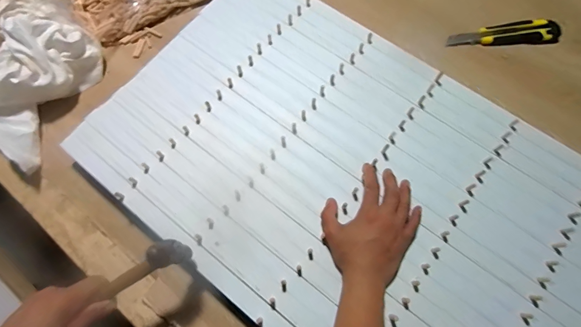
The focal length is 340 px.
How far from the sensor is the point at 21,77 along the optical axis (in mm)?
516

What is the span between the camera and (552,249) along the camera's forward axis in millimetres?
446

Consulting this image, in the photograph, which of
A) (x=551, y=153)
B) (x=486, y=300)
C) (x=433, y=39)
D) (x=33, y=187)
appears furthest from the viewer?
(x=433, y=39)

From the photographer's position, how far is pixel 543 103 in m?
0.581

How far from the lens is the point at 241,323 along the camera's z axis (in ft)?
1.521

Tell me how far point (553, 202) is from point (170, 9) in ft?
2.324

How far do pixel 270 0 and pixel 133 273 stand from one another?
47.1 cm

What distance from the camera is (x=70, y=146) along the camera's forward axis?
506 mm

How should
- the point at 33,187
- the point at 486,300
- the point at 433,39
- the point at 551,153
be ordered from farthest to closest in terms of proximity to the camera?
the point at 433,39
the point at 33,187
the point at 551,153
the point at 486,300

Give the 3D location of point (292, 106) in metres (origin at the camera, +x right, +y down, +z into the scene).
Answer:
(0.004, -0.088, 0.523)

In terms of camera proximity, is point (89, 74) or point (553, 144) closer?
point (553, 144)

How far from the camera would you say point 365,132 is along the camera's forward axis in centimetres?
50.6

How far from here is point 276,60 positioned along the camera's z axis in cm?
55.5

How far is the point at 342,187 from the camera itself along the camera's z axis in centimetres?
48.2

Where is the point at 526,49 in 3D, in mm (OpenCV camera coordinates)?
(425, -205, 608)

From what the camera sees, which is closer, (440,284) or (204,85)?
(440,284)

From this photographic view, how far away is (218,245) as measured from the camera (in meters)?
0.453

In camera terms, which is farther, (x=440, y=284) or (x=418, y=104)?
(x=418, y=104)

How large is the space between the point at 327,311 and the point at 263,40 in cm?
42.1

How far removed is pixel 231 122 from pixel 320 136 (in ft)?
0.455

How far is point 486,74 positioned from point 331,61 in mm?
286

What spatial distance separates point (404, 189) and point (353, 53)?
23.4cm

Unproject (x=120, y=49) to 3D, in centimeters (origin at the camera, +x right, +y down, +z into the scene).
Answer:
(-31.5, -21.1, 62.4)
